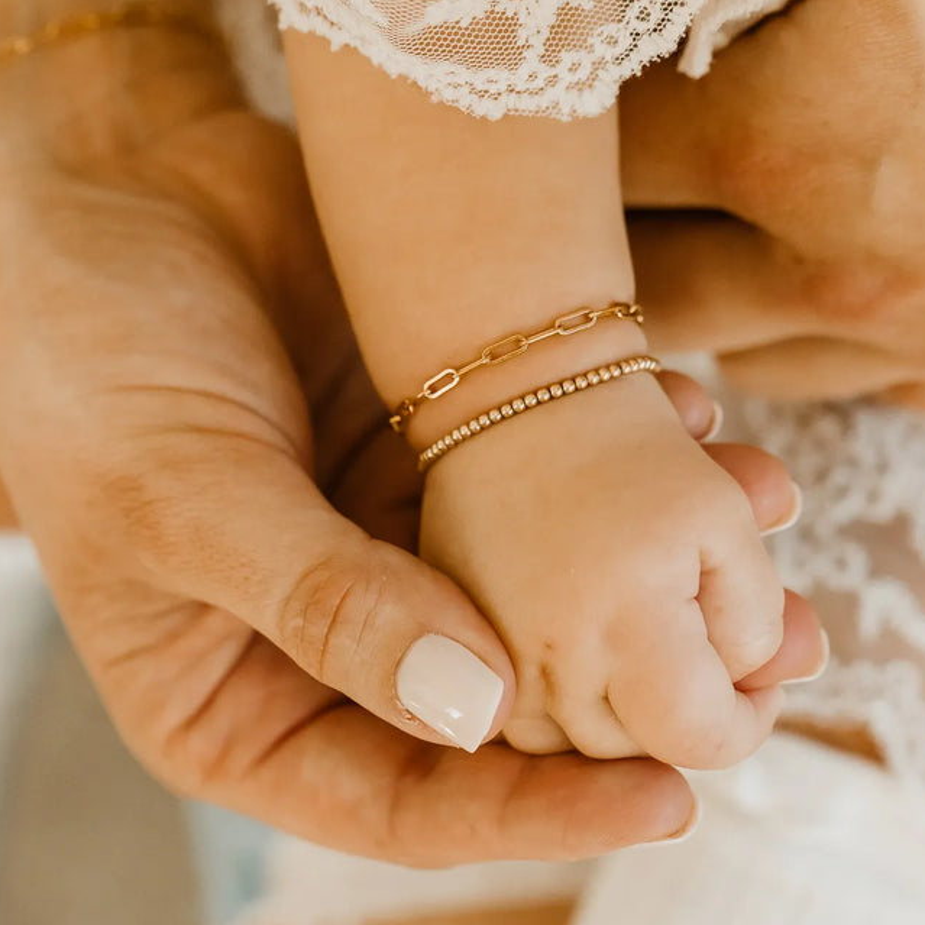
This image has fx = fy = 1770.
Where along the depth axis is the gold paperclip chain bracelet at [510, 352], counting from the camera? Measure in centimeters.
25.1 centimeters.
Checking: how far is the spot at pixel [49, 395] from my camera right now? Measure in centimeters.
27.7 centimeters.
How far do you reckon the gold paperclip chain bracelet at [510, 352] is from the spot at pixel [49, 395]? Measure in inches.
3.0 inches.
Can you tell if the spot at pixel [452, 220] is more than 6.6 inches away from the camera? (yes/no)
Yes.
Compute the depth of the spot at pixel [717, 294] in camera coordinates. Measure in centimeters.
29.1 centimeters.
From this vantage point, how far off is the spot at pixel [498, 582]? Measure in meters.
0.246 meters.
